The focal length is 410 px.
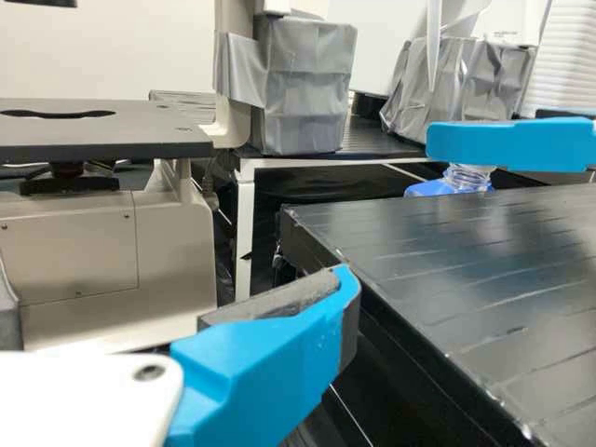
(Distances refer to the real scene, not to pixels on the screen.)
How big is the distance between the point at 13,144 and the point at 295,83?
212 millimetres

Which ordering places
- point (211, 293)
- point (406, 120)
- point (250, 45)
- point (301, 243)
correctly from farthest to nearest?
point (406, 120) → point (211, 293) → point (250, 45) → point (301, 243)

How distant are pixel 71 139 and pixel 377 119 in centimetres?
47.8

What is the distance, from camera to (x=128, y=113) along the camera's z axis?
1.188ft

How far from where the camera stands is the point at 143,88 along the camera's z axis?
2.983ft

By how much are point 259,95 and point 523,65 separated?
0.934 ft

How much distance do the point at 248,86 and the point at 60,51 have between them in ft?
2.31

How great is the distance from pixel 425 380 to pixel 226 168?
11.35 inches

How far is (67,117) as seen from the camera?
0.34m

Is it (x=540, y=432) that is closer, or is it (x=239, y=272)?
(x=540, y=432)

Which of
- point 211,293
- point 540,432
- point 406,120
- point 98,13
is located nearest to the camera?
point 540,432

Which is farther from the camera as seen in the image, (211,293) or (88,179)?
(211,293)

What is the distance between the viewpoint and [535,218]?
27.2 cm

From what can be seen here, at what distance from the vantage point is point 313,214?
24.3 cm

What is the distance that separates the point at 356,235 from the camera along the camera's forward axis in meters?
0.22

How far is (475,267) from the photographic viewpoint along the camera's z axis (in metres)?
0.20

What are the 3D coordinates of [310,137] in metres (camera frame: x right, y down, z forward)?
(0.012, -0.080, 0.376)

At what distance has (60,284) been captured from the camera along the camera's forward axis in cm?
32.0

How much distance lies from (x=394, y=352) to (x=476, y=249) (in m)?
0.09

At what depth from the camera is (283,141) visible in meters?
0.37

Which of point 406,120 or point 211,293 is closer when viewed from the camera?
point 211,293

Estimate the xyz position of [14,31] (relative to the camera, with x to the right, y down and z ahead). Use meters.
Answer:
(-0.555, -0.378, 0.801)

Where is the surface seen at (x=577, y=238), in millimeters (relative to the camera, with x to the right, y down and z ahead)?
(166, 9, 243)
